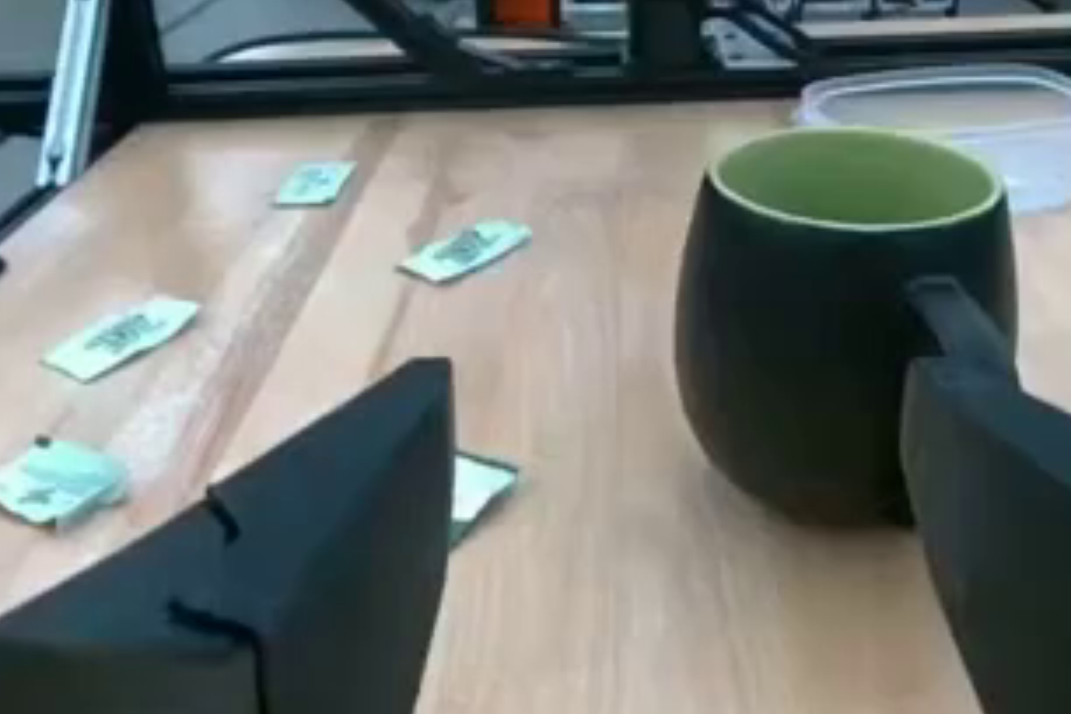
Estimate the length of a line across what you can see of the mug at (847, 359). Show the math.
True span ≈ 12.4 cm
Edge pixels: (847, 131), (847, 523)
Span in pixels = 523 - 131 = 392 px
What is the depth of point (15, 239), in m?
0.584
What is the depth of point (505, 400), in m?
0.424
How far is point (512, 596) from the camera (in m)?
0.328
